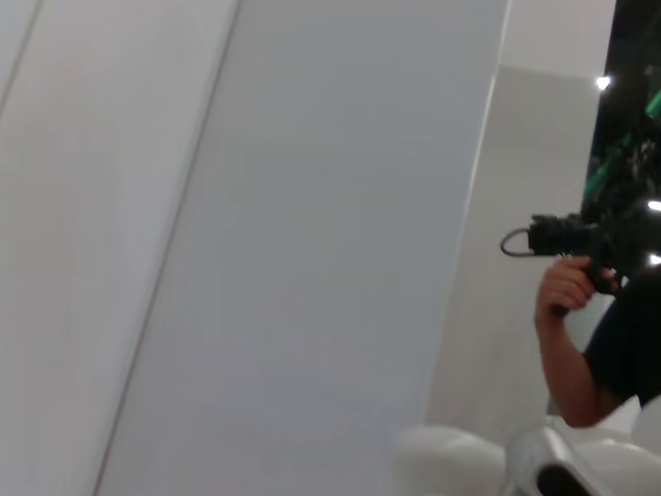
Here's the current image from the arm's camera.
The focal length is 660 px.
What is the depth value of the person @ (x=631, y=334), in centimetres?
roughly 101.0 cm
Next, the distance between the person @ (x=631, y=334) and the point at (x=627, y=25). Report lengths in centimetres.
roughly 379.7 cm
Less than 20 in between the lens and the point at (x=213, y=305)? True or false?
false
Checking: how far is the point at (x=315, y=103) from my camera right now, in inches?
roughly 33.3 in
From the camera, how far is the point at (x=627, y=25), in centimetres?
roughly 419.6 cm
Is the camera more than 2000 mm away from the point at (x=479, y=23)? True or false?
false
